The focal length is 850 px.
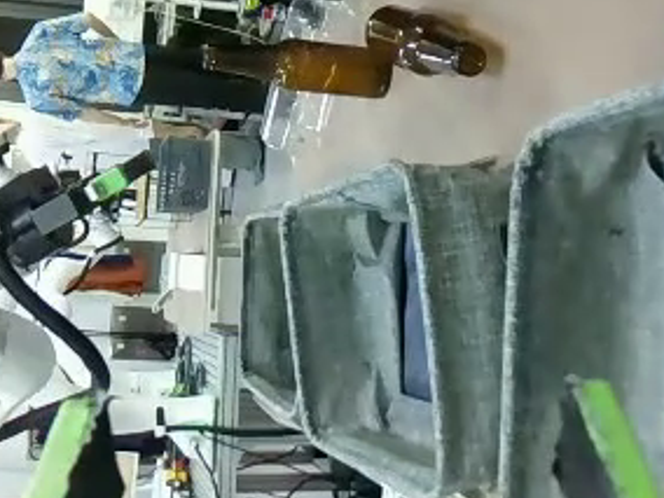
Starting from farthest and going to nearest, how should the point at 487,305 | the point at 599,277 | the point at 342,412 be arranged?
the point at 342,412, the point at 487,305, the point at 599,277

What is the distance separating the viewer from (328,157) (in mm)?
1065

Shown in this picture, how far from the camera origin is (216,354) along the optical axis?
2.557 meters

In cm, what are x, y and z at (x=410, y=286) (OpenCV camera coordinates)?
(7.2, 3.5, 76.9)

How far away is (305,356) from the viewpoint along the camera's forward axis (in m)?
0.771

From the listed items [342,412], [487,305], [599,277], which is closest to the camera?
[599,277]

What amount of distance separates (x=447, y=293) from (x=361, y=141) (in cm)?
46.3

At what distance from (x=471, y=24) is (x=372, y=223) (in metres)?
0.210

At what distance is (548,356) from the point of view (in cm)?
43.7

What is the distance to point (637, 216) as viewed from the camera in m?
0.437

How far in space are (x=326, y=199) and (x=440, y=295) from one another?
20.1 cm

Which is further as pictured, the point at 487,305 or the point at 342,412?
the point at 342,412

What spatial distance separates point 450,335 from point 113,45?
4.508 metres

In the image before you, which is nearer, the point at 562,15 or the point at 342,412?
the point at 562,15

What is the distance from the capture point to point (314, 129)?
1129mm

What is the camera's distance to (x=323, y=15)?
3.642 ft

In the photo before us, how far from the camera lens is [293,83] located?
843mm

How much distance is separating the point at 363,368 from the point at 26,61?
4080mm

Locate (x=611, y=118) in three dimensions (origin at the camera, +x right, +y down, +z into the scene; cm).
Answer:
(13.1, -5.9, 37.5)

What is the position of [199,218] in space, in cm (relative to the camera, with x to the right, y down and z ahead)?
(-39.3, -8.8, 248.6)

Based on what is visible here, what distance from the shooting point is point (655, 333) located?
428mm

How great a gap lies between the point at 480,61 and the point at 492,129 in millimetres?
54
